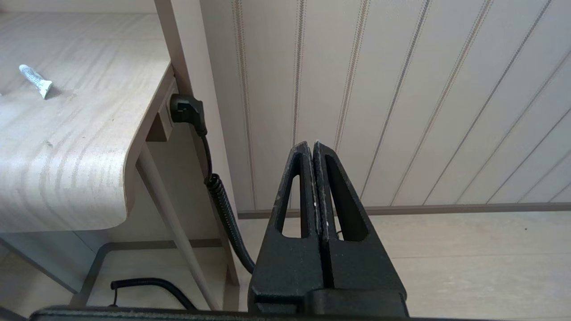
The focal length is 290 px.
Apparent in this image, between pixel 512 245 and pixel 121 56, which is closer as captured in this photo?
pixel 121 56

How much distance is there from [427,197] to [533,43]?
0.664 m

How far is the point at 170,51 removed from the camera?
1.136 ft

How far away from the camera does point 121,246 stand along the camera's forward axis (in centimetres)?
115.4

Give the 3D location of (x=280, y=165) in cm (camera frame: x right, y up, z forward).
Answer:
(-1.6, -1.9, 98.1)

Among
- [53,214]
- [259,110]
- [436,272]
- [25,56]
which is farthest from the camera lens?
[436,272]

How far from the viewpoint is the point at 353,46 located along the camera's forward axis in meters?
0.670

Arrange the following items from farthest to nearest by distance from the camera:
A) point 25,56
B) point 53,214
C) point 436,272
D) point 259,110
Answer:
point 436,272, point 259,110, point 25,56, point 53,214

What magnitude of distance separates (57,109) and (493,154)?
3.911 feet

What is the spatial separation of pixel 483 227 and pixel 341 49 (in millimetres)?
1043

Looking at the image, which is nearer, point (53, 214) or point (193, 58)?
point (53, 214)

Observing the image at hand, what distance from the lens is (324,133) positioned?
0.880m

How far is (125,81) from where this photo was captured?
308 millimetres

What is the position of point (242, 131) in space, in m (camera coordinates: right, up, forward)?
(-0.128, 0.087, 0.859)

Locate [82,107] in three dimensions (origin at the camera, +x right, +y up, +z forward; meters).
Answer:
(-0.198, 0.051, 0.277)

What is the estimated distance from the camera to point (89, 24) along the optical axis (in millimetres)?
412

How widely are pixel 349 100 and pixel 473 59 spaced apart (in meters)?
0.318

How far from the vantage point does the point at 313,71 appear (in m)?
0.714

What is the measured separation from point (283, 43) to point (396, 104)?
369 millimetres

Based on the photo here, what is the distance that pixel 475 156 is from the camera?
0.993m

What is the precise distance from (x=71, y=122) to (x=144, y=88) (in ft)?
0.246

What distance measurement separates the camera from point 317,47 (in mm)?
668

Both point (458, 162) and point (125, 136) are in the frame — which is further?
point (458, 162)
